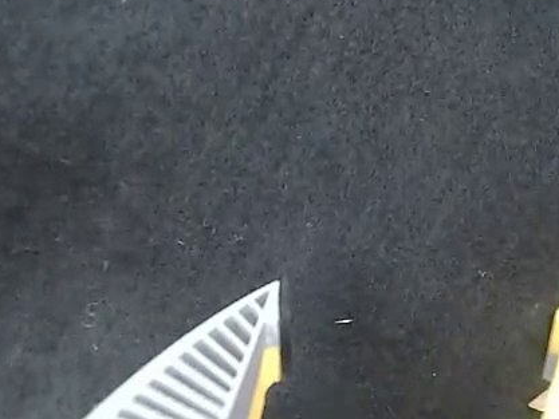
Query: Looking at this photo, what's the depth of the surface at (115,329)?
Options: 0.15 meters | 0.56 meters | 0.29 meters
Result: 0.15 meters
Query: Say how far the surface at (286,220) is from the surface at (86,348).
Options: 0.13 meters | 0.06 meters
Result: 0.06 meters
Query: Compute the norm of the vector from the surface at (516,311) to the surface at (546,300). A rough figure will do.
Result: 0.01 meters
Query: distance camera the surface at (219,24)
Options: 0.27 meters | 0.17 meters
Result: 0.17 meters
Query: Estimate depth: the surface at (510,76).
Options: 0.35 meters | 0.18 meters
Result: 0.18 meters
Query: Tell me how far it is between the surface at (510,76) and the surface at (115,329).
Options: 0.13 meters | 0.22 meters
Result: 0.13 meters
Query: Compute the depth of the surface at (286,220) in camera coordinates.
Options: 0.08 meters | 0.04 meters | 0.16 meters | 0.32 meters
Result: 0.16 meters
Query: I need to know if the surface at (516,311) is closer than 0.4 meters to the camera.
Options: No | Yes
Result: Yes
